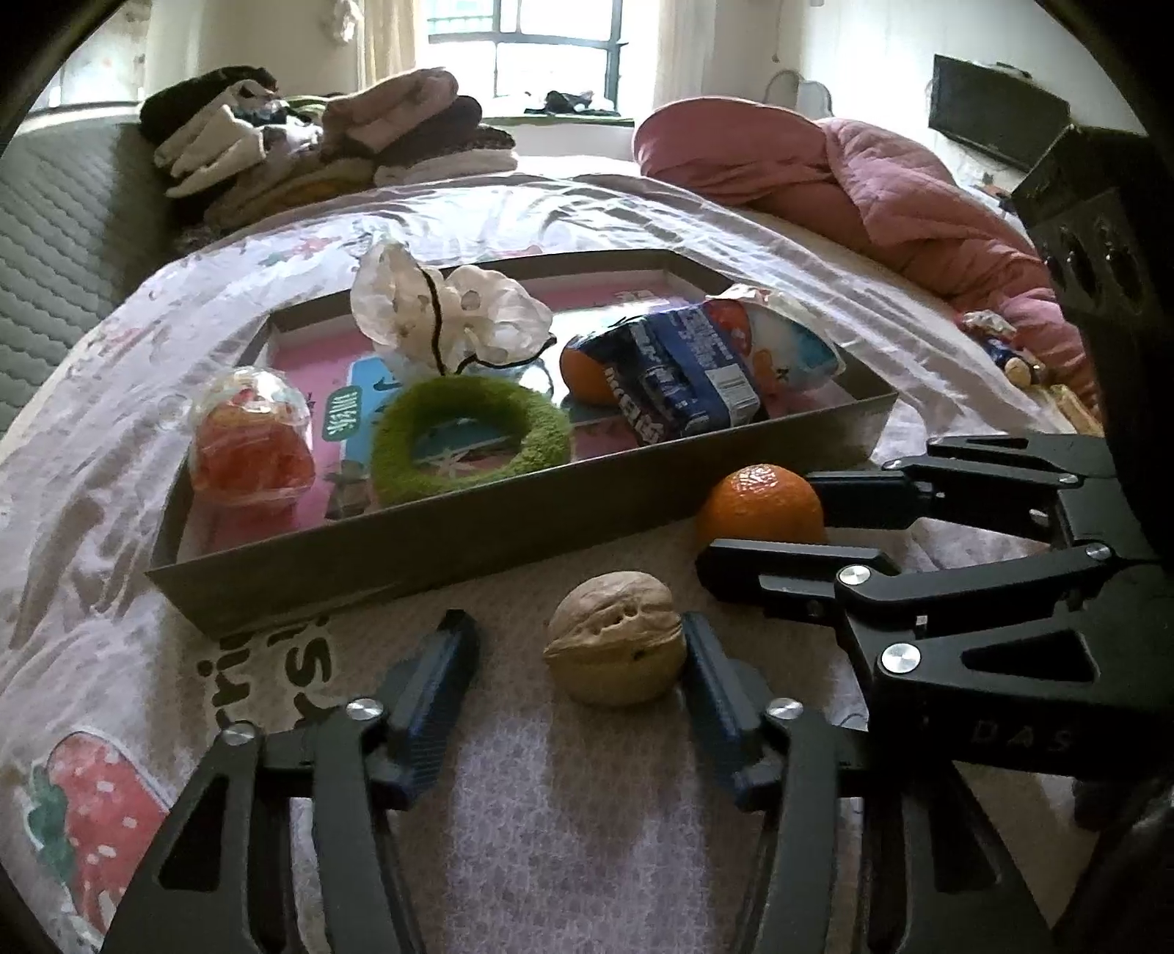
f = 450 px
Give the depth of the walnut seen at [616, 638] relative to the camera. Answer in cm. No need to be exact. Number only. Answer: 10
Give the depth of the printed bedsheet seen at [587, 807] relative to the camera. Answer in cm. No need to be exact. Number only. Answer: 9
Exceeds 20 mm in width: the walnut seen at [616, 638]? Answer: yes
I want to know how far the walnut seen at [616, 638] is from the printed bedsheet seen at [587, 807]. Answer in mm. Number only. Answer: 43
